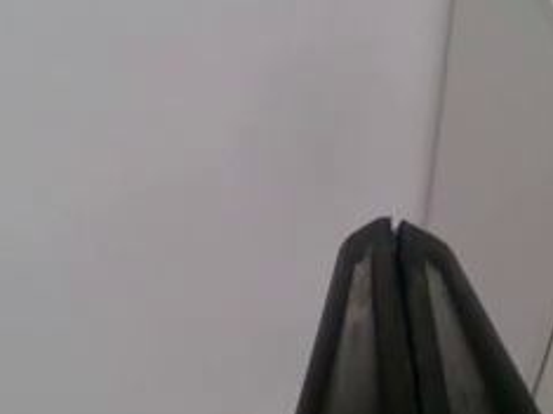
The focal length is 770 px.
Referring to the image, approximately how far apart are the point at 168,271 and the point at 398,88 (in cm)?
27.8

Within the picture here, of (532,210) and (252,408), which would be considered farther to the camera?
(252,408)

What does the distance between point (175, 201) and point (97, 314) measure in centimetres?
16.5

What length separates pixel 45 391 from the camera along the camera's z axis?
2.770 ft

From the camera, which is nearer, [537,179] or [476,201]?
[537,179]

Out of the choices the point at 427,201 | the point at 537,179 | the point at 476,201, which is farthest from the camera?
the point at 427,201

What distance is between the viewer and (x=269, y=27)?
58.9 centimetres

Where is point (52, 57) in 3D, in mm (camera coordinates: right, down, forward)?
(-164, -109, 600)

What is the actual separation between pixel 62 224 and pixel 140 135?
121 mm

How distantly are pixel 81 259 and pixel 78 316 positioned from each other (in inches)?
3.07

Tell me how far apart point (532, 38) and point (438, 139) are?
23.1 cm

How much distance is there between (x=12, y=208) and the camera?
68.5 centimetres

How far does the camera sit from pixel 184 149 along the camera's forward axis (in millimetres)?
653

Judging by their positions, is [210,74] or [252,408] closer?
[210,74]

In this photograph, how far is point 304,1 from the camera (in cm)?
57.7

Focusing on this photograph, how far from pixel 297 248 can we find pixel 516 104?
334mm

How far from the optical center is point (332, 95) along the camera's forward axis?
62.2cm

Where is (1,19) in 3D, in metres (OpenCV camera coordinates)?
(-0.195, -0.131, 0.581)

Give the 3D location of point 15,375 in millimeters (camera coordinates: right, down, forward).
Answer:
(-274, 178, 824)

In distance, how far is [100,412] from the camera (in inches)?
34.39

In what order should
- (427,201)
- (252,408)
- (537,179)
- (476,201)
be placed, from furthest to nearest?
(252,408) → (427,201) → (476,201) → (537,179)

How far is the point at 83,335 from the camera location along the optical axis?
0.79 metres

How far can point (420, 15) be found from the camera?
1.908 ft
